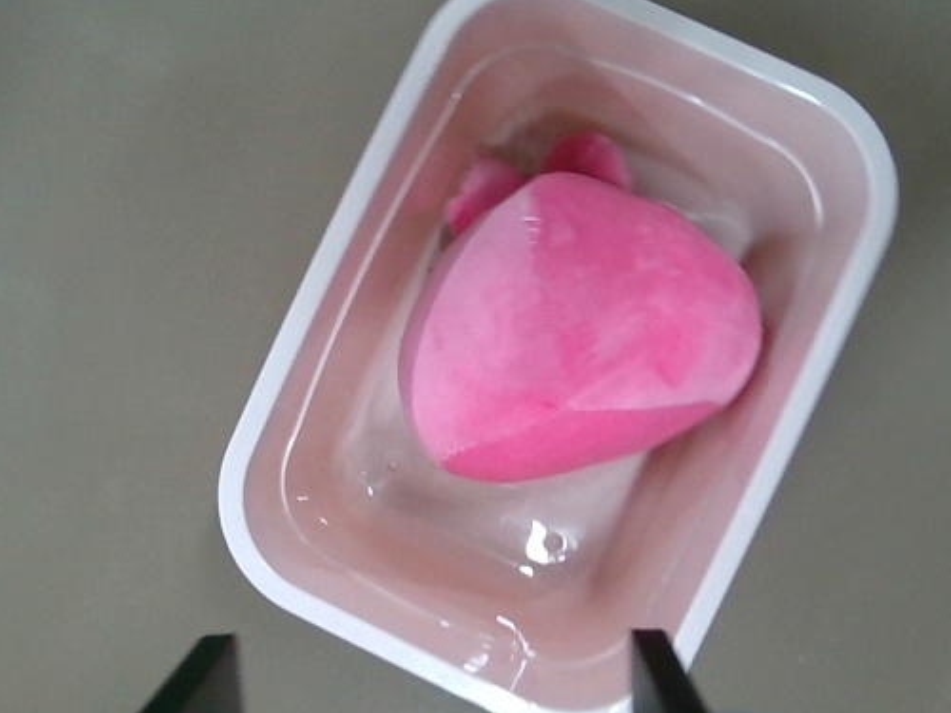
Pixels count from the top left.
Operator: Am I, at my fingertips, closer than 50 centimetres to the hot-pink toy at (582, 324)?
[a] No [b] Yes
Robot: b
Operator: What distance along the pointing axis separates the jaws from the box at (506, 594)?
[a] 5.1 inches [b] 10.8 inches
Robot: b
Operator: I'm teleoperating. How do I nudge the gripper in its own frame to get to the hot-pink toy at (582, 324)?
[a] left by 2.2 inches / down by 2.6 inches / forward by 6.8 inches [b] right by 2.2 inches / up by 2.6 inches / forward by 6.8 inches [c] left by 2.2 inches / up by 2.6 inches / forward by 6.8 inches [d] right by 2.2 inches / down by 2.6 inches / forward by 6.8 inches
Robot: b
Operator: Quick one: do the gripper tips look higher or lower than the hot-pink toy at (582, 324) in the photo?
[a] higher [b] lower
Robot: b
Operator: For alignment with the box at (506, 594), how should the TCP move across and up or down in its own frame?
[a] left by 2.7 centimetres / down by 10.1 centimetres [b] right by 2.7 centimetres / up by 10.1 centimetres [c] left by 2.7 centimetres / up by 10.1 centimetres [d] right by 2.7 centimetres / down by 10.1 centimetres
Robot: d
